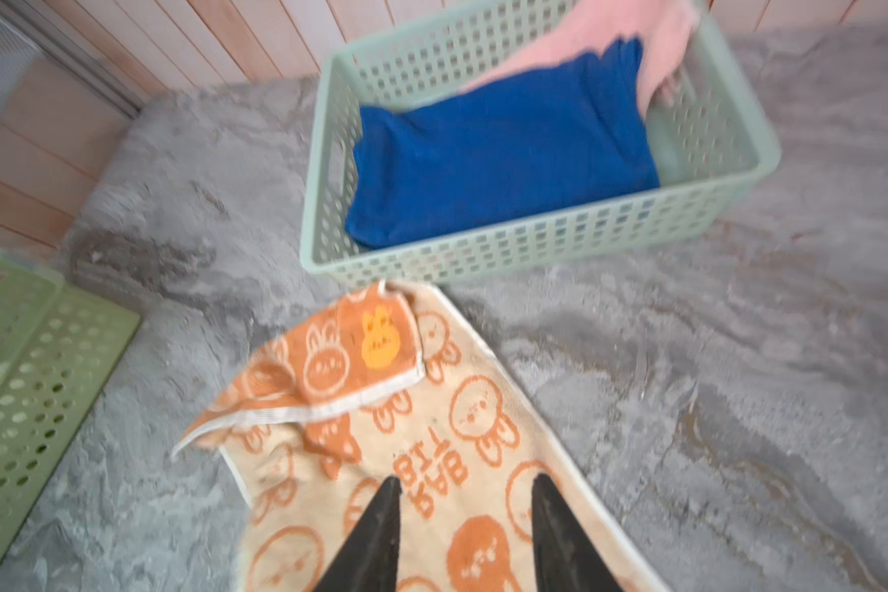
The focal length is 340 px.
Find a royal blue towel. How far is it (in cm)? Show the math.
Pixel: (534, 145)
Endpoints: (358, 176), (638, 114)
Size in the image = sqrt((638 - 358)**2 + (176 - 114)**2) = 287 px
Real size ~ 25.7 cm
Distance from the camera = focal length * real size / size in the image = 340 * 25.7 / 287 = 30.4 cm
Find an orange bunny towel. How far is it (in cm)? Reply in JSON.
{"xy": [347, 357], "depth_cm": 32.4}
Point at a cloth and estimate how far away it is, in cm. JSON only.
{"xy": [663, 22], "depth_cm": 26.7}
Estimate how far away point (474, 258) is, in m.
0.29
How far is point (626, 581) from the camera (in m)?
0.22
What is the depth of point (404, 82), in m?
0.40
